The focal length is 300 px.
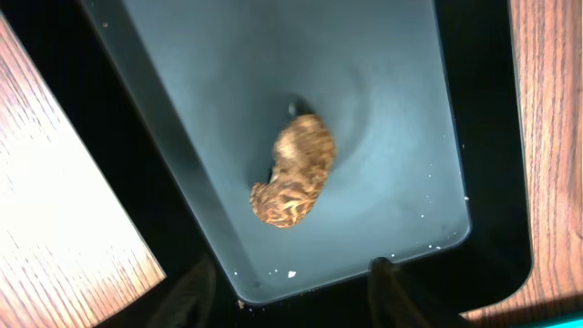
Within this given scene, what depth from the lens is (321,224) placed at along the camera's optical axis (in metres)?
0.192

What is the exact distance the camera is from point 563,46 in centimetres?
16.0

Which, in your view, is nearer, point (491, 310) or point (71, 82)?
point (71, 82)

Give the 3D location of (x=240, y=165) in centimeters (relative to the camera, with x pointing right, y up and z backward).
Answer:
(-3.1, 0.0, -17.7)

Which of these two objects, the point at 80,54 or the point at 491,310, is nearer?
the point at 80,54

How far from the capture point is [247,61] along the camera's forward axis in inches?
6.20

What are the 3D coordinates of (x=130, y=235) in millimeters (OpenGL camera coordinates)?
(-107, -47, -195)

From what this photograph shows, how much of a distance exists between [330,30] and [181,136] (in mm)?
101

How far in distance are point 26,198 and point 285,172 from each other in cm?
16.7

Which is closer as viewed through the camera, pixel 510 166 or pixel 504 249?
pixel 510 166

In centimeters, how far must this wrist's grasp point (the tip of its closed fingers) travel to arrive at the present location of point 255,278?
12.2

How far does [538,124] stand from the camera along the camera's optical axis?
17.4cm

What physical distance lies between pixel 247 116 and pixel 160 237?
8.0 centimetres

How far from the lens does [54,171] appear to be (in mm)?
179

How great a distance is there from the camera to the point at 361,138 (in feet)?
0.569

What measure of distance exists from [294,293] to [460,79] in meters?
0.172

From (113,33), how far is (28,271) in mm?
175

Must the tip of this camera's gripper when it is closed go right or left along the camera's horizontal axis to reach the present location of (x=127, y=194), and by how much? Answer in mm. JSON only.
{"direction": "left", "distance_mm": 79}

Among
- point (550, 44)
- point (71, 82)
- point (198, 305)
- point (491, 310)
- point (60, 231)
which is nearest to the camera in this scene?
point (198, 305)

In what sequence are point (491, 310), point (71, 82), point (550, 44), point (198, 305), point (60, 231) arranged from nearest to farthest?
point (198, 305)
point (71, 82)
point (550, 44)
point (60, 231)
point (491, 310)

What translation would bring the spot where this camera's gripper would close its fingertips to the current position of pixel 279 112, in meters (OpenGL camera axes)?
(-0.006, 0.063, -0.072)

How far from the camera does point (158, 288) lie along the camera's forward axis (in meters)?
0.069

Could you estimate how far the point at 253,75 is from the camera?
0.160 meters

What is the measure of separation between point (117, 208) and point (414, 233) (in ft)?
0.637

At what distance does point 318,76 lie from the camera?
0.161m

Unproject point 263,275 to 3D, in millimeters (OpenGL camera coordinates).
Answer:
(-20, -77, -205)

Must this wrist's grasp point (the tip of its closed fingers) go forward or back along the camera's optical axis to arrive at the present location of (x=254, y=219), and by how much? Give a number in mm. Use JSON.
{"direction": "forward", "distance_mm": 94}
